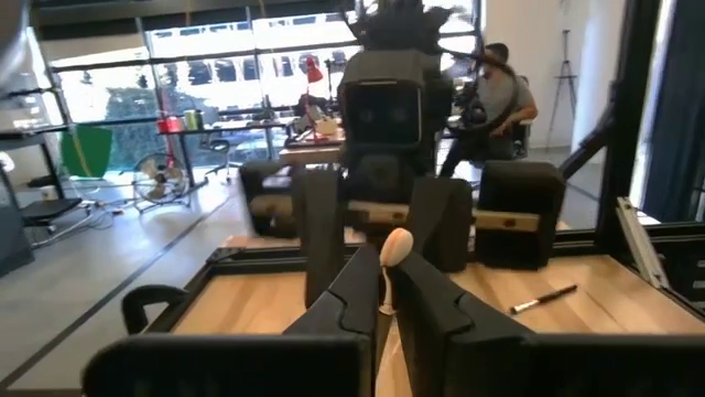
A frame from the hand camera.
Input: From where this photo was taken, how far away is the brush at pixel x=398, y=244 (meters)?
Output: 0.10 metres
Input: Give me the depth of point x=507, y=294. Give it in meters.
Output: 0.55 metres
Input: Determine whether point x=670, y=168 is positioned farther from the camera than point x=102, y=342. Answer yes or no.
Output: Yes
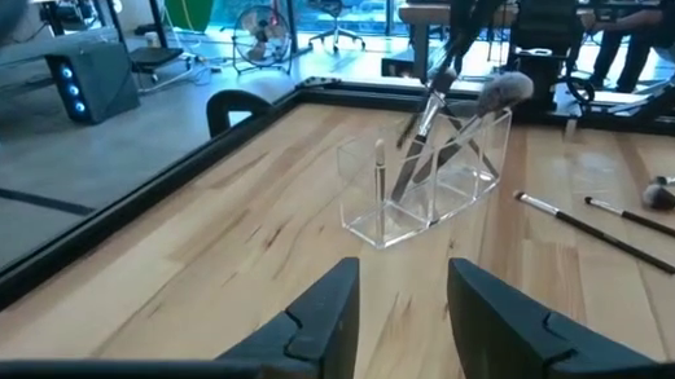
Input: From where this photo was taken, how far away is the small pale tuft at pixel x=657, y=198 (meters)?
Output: 0.38 metres
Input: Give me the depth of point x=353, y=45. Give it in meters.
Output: 4.43 metres
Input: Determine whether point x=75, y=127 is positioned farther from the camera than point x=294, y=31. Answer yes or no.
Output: No
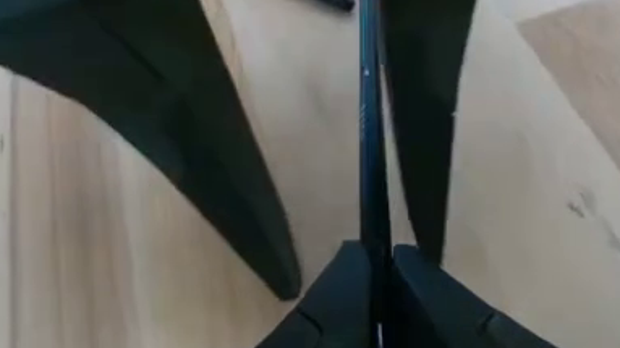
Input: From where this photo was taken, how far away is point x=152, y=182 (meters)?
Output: 0.16 metres
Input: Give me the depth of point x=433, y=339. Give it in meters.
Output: 0.07 metres
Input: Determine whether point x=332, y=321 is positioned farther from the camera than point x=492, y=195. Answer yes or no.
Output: No
